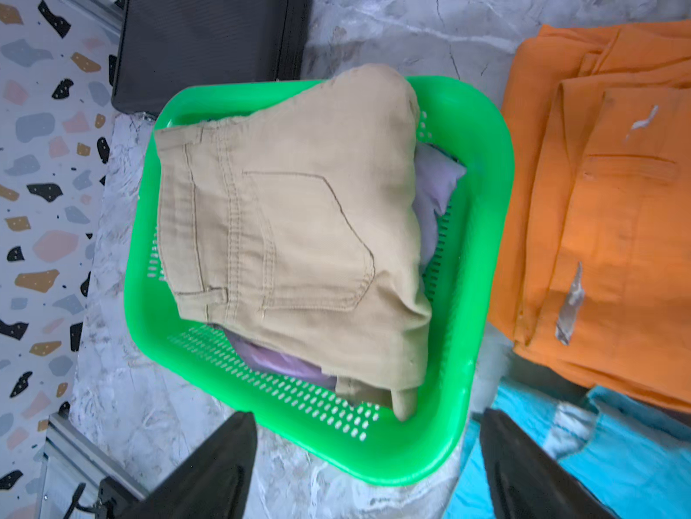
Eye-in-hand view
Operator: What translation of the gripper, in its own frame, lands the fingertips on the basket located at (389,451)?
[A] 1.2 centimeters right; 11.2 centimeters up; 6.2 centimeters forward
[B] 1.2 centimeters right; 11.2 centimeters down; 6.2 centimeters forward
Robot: B
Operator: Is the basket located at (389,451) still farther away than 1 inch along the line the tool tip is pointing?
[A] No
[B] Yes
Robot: B
